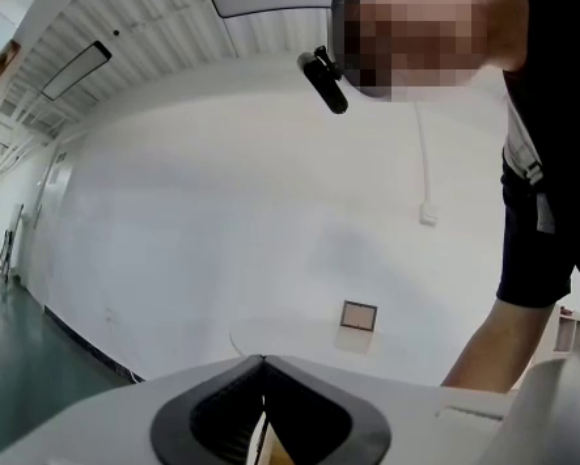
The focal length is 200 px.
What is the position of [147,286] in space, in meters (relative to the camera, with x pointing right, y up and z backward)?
(-0.922, -0.331, -1.042)

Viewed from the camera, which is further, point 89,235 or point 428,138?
point 89,235

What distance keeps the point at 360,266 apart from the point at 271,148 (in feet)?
2.810

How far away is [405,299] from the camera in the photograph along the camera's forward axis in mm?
886

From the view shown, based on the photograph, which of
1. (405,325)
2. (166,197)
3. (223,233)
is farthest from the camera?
(166,197)

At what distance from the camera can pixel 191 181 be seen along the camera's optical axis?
47.42 inches

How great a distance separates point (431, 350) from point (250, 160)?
4.784ft

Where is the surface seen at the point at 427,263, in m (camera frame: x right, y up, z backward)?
(0.711, -0.142, -0.922)

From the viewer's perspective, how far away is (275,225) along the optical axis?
1.054 meters

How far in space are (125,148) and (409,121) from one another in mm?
2313

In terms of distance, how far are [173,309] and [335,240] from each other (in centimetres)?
101.0

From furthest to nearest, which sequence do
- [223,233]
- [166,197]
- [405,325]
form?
[166,197] → [223,233] → [405,325]

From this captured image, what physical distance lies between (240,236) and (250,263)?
168 millimetres

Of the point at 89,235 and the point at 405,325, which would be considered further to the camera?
the point at 89,235

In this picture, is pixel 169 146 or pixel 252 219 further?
pixel 169 146

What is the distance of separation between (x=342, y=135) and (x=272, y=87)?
698 millimetres

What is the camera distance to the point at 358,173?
1088 millimetres

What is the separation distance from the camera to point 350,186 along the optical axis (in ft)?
3.513

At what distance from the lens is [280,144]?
1.192 meters

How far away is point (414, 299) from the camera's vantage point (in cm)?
88.1

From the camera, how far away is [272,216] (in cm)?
106.9

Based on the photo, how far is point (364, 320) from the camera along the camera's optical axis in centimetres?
86.5

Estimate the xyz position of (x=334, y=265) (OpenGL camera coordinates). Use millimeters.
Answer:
(223, -159, -966)
